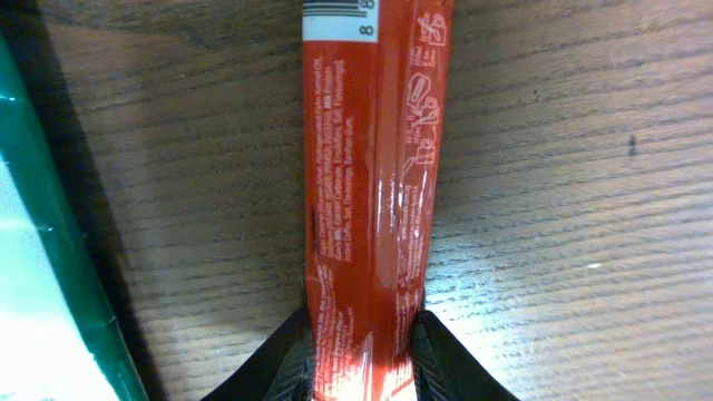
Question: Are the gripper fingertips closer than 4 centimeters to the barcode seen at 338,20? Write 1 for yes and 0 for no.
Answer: 0

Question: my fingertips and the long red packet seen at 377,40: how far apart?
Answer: 70 millimeters

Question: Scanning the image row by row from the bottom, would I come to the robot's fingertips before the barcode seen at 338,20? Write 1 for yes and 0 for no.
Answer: 1

